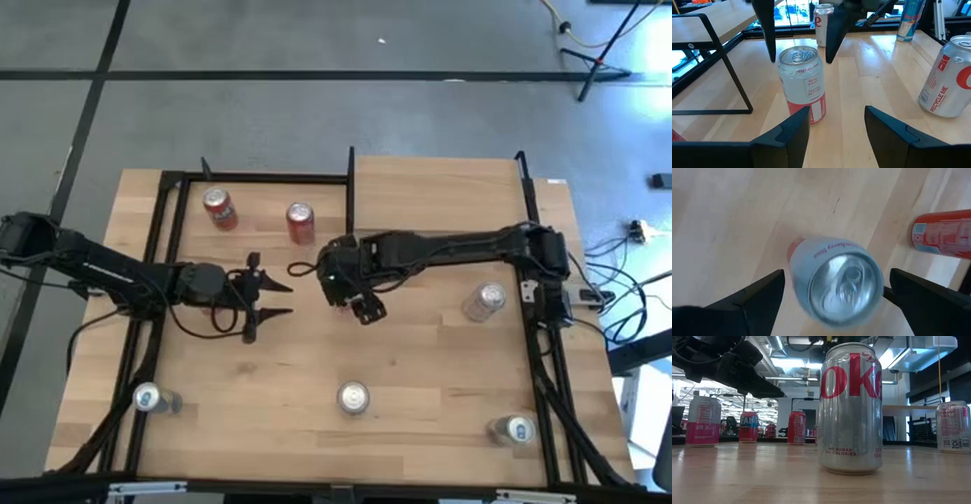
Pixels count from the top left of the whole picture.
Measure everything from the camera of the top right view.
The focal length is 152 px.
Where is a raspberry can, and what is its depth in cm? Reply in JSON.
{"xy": [802, 84], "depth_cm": 19.9}
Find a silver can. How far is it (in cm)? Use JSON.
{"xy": [948, 76], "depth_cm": 21.3}
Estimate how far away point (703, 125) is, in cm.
27.4
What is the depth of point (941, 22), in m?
0.50
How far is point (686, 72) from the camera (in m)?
0.38
